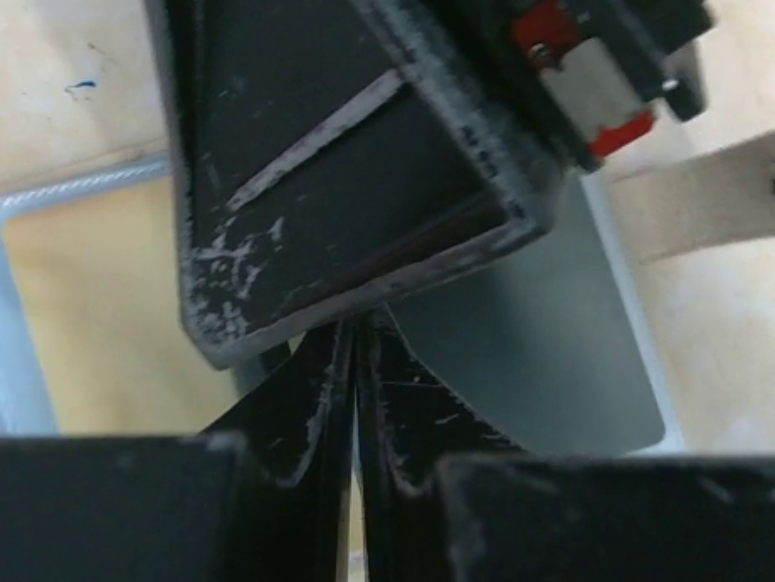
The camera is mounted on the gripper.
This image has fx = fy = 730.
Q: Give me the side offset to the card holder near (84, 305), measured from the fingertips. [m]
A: 0.059 m left
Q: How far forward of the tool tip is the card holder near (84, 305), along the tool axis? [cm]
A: 0.6 cm
